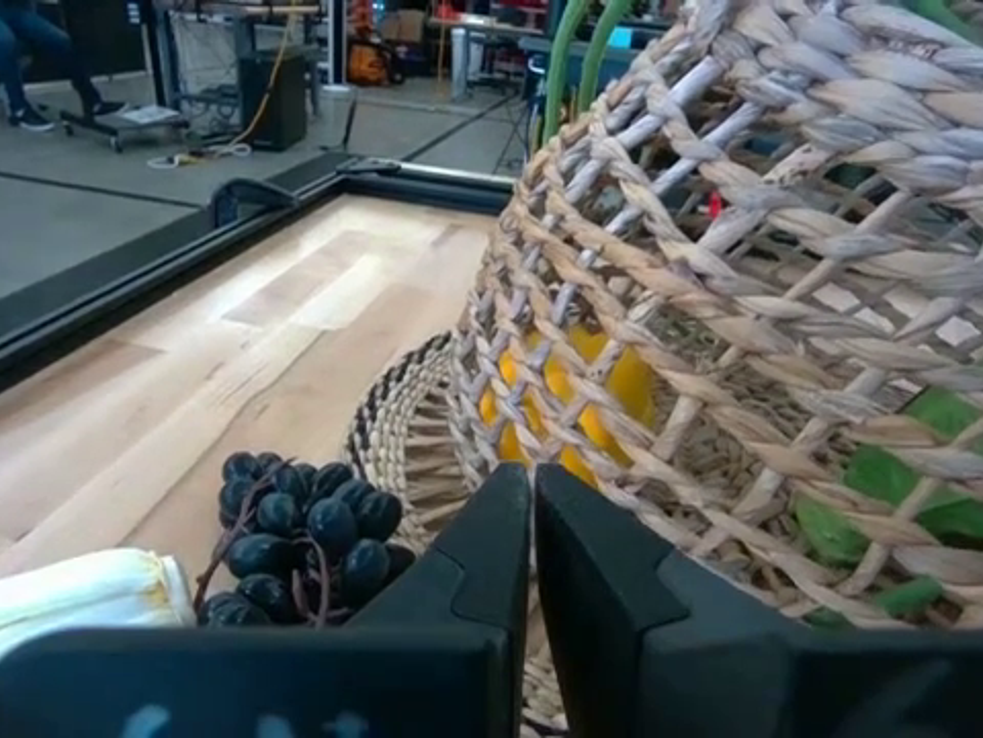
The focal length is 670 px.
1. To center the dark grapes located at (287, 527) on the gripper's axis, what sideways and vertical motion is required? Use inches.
2.4 inches left, 1.8 inches down
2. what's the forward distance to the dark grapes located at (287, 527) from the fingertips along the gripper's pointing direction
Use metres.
Around 0.058 metres
